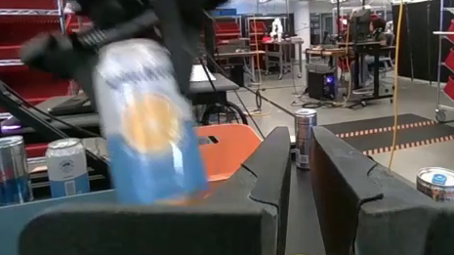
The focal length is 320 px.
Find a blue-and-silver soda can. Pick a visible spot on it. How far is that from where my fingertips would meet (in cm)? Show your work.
Where the fingertips would meet: at (297, 141), depth ≈ 10.9 cm
Blue-and-silver soda can: at (144, 108), depth ≈ 22.2 cm
Ahead = object depth - fingertip depth = 22.2 - 10.9 = 11.3 cm
Right of the fingertips ≈ -9.6 cm
Down from the fingertips ≈ -0.4 cm
Distance = √(ahead² + right² + down²) = √(11.3² + (-9.6)² + (-0.4)²) = 14.8 cm
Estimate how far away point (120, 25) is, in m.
0.274
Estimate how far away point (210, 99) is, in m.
1.296
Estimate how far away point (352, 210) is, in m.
0.066
